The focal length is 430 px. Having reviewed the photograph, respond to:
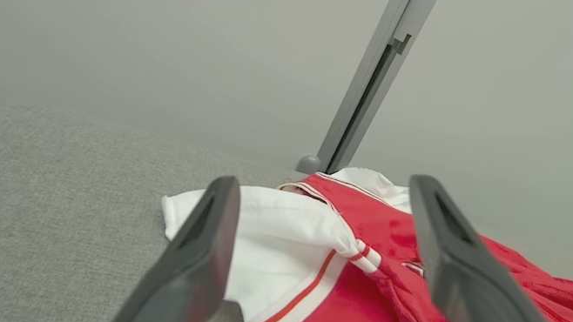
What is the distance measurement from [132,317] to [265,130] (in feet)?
2.19

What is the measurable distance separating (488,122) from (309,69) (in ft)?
1.15

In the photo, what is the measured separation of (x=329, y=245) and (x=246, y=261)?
53 millimetres

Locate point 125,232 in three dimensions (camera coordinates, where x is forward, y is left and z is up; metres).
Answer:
(0.268, 0.097, -0.044)

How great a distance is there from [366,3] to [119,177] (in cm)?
48.3

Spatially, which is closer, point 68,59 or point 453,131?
point 68,59

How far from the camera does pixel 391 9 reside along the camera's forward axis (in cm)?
65.0

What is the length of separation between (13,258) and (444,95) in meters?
0.67

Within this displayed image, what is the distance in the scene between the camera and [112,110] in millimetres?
696

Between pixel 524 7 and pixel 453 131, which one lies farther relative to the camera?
pixel 453 131

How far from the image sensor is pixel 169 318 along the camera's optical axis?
73 millimetres

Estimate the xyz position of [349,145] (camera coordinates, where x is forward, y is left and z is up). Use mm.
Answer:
(762, -116, 27)

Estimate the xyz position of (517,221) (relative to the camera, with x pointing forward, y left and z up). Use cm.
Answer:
(86.1, -49.9, -13.2)

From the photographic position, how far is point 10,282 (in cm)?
21.5

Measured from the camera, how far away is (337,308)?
0.25 meters

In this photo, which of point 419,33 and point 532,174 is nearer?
point 419,33

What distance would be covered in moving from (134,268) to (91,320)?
0.04m

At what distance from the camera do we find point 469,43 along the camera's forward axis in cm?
67.9

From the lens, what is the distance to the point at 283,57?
676mm

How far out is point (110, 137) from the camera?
36.4 cm

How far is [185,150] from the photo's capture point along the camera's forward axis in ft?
1.27
